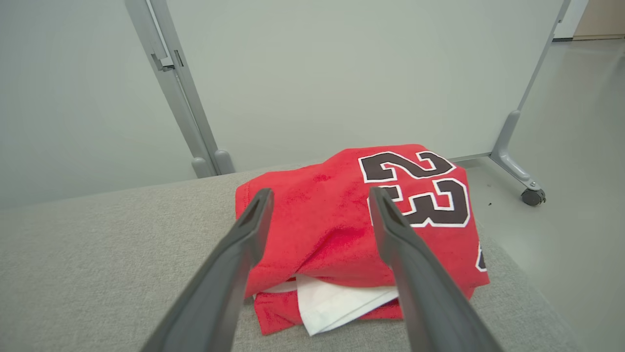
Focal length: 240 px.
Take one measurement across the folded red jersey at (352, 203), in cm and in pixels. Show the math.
Actual span: about 12.9 cm
Opposite edges: (343, 150), (367, 287)
Span in pixels = sqrt((367 - 343)^2 + (287 - 150)^2) = 139 px
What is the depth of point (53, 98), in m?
0.504
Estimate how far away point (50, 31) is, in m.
0.436
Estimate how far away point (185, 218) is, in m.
0.298
